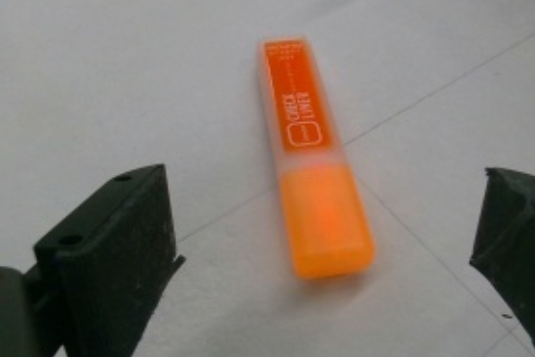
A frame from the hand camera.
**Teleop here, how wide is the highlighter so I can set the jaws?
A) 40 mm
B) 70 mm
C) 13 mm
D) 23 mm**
D)

